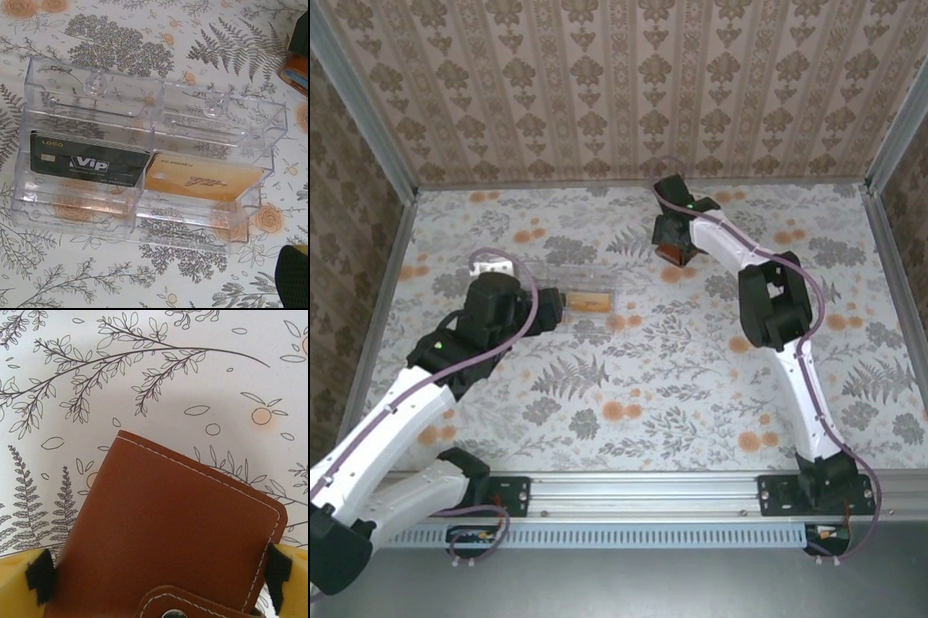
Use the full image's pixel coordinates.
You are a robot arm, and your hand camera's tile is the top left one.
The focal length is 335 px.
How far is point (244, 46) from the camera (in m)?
0.419
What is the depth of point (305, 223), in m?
0.328
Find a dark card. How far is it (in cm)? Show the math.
Position in the image: (87, 161)
Endpoints: (29, 150), (142, 171)
Apparent size = √((142 - 29)² + (171 - 150)²) = 115 px
Physical size ≈ 8.9 cm
Depth = focal length × physical size / apparent size = 335 × 8.9 / 115 = 25.9 cm
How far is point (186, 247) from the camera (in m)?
0.299
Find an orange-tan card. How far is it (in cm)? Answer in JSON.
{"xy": [207, 183], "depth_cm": 27.2}
